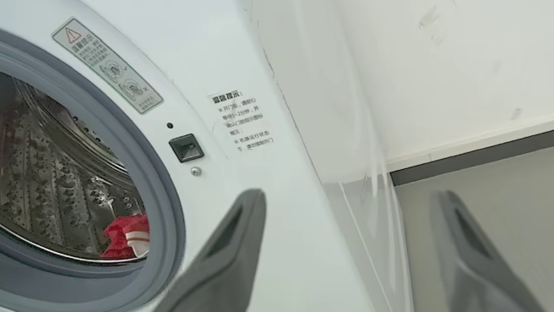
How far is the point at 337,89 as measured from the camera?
52.9 centimetres

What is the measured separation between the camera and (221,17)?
0.918 feet

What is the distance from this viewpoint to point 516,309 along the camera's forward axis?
0.070 m

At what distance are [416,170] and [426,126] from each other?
119mm

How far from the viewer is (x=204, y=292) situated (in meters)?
0.082

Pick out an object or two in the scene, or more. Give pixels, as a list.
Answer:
- clothes (126, 238)

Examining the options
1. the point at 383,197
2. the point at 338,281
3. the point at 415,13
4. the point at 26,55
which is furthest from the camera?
the point at 415,13

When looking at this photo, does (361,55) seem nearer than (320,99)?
No

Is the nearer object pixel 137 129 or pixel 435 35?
pixel 137 129

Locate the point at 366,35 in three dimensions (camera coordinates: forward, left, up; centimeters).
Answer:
(85.1, -18.5, 25.0)

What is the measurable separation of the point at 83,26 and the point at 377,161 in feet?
1.741

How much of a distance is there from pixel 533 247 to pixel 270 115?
0.616 meters

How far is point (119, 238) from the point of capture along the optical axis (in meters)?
0.614

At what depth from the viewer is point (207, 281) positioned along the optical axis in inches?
3.33

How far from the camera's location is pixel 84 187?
0.700 meters

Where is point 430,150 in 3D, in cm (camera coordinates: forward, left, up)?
(93.6, -35.7, 1.4)

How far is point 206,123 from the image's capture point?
12.66 inches

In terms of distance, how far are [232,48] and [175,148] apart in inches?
4.40
